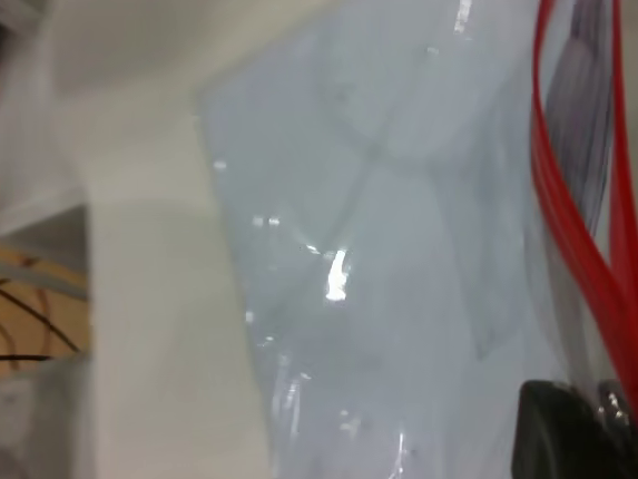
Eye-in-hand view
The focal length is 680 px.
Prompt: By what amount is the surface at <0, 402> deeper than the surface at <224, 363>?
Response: 35.6 cm

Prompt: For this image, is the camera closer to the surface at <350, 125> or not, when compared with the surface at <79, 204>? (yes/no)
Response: yes

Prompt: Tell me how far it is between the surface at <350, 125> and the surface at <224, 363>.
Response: 13.2 cm

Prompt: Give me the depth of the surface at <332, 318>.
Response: 30.6 cm

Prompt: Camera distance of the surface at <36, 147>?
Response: 90.7 cm

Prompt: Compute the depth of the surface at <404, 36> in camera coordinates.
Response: 33.2 cm

